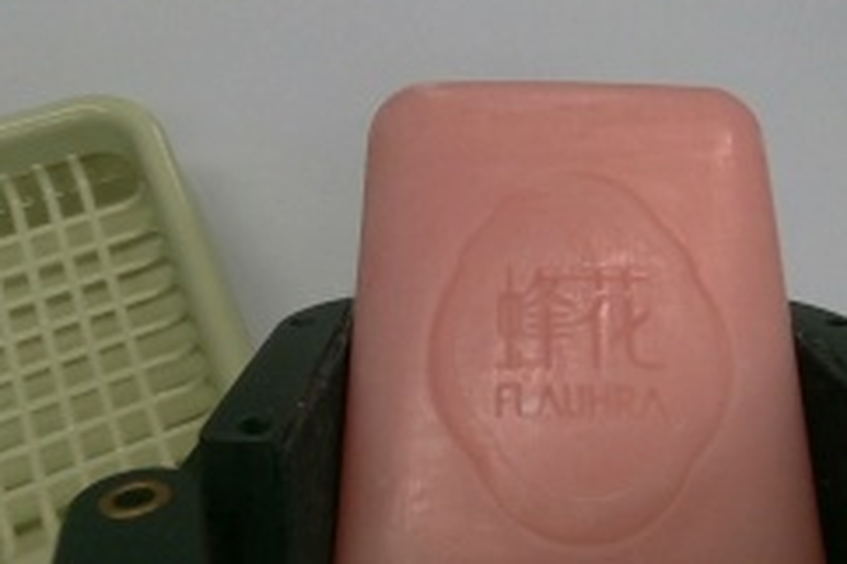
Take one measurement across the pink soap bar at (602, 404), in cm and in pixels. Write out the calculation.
Actual size ≈ 4.8 cm
Endpoints: (348, 404), (799, 404)
Size in the image = 799 - 348 = 451 px
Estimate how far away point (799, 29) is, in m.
0.284
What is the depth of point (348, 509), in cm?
7.8
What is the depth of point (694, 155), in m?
0.086
